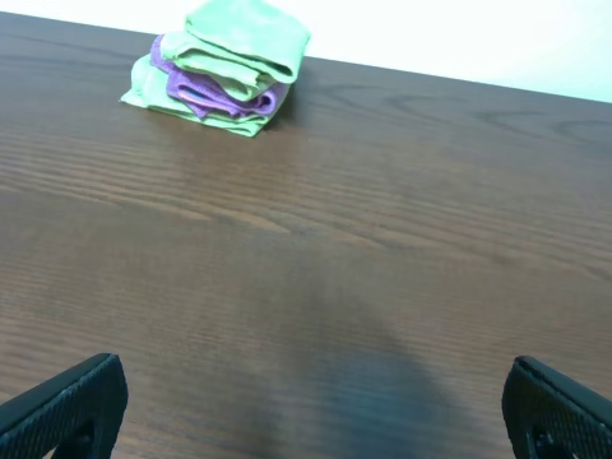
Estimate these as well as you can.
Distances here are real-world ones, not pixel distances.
Operator: I'd like to know the distance between the spot at column 353, row 309 and the spot at column 474, row 267. Roughly is fine. Answer in a sentence.
Robot: Taking depth into account, the spot at column 353, row 309 and the spot at column 474, row 267 are 11 centimeters apart.
Operator: I'd like to know the distance between the spot at column 152, row 37 and the spot at column 570, row 362. Roughly is fine. Answer in a sentence.
Robot: Taking depth into account, the spot at column 152, row 37 and the spot at column 570, row 362 are 61 centimeters apart.
Operator: I'd like to know the distance between the spot at column 494, row 231 and the spot at column 105, row 311. Roughly is fine. Answer in a sentence.
Robot: Taking depth into account, the spot at column 494, row 231 and the spot at column 105, row 311 are 30 centimeters apart.
